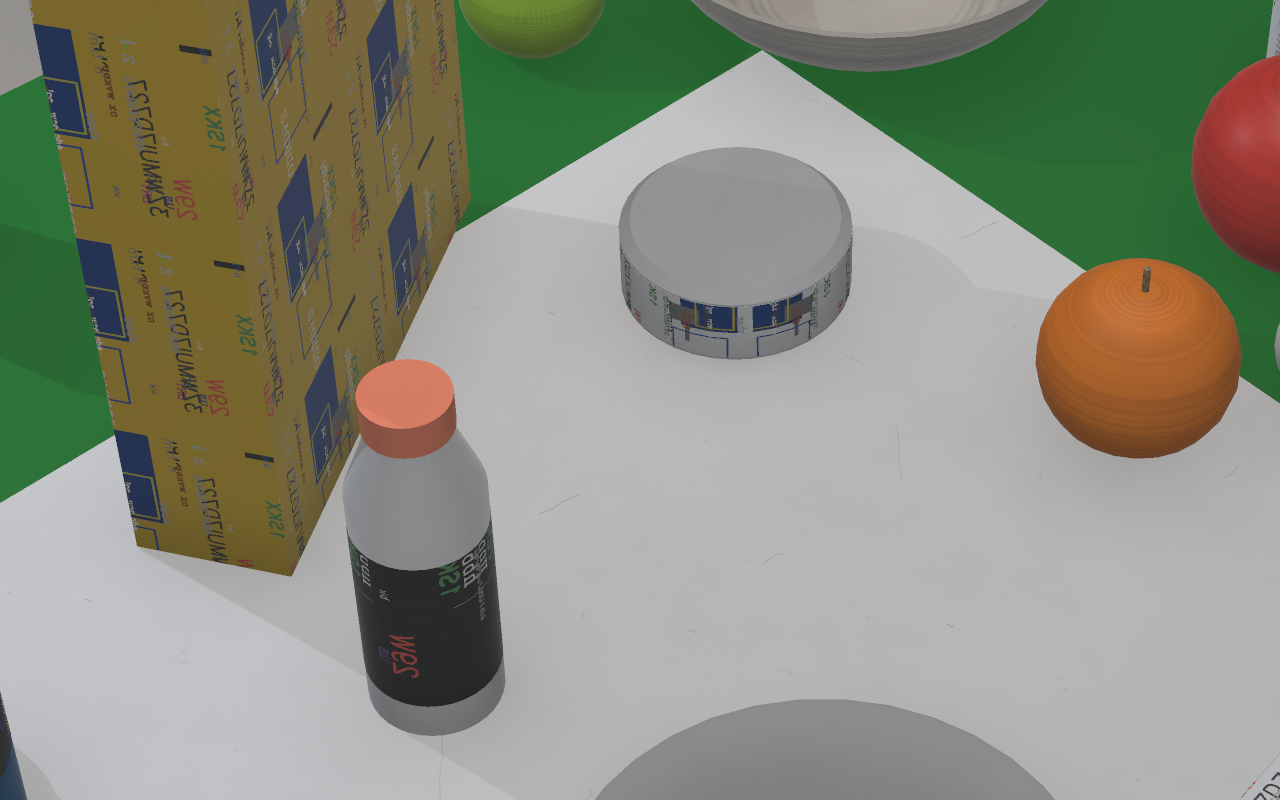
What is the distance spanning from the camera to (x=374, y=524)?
1053 millimetres

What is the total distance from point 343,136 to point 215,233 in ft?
0.308

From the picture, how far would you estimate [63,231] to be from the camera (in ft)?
4.262

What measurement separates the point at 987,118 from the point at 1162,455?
0.202 metres

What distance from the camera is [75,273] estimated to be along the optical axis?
1.282 meters

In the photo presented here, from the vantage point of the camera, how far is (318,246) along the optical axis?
1.135 meters

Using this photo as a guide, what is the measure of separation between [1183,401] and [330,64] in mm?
308

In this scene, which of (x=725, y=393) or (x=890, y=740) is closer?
(x=890, y=740)

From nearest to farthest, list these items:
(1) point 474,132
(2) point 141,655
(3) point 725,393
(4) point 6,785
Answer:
(4) point 6,785 → (2) point 141,655 → (3) point 725,393 → (1) point 474,132

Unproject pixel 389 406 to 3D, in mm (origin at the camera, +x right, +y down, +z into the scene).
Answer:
(-76, 2, 1035)

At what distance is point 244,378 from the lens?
1.104 meters

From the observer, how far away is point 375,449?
1.039m

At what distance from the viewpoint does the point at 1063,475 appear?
3.915 ft

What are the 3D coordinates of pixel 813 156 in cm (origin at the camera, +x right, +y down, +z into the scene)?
(6.7, -9.4, 131.6)

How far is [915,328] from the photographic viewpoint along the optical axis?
124.8cm

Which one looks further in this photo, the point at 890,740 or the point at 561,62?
the point at 561,62

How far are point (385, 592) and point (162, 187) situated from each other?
14.4 cm

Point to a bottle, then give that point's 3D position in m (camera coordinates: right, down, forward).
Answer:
(422, 555), at (-0.067, 0.048, 1.057)
